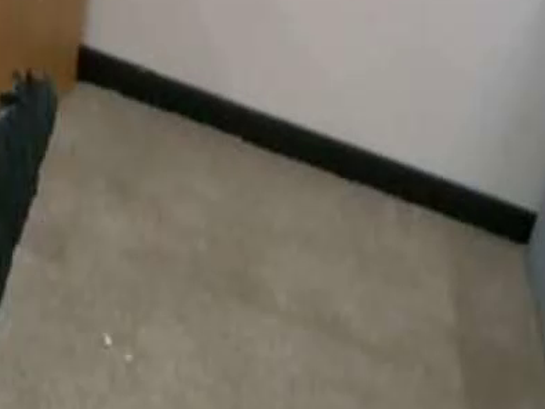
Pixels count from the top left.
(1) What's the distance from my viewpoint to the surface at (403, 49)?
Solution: 110.4cm
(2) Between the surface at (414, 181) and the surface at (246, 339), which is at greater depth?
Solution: the surface at (414, 181)
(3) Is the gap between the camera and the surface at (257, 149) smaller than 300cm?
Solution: yes
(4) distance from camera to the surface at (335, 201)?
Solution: 111.9cm
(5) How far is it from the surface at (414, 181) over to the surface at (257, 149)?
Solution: 27.4cm
